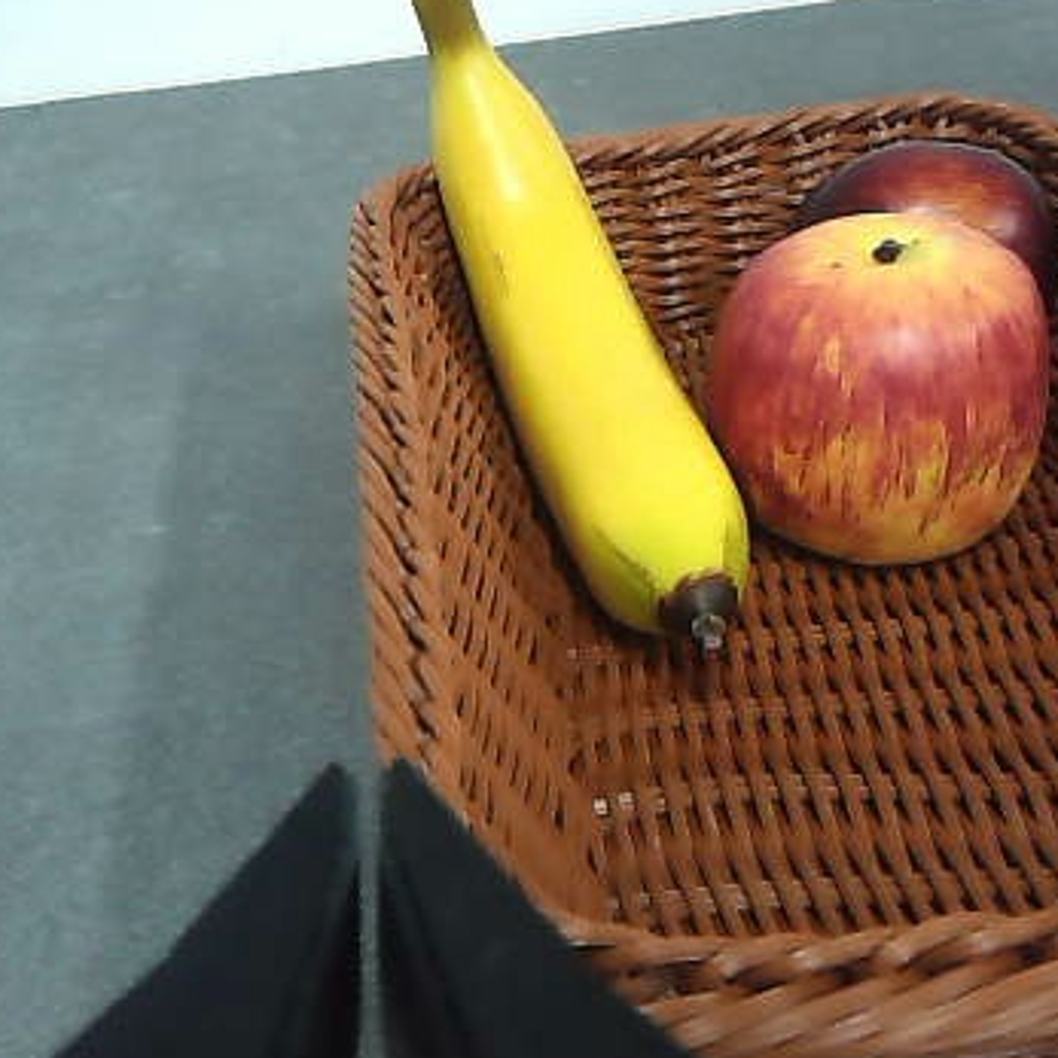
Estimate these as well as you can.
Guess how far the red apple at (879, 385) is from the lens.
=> 27.7 cm.
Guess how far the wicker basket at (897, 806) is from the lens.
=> 25.6 cm.
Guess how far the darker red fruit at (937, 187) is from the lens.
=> 32.7 cm.
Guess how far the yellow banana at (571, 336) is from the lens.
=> 32.2 cm.
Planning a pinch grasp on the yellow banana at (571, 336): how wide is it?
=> 3.8 cm.
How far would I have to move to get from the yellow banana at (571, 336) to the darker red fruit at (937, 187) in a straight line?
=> 9.4 cm.
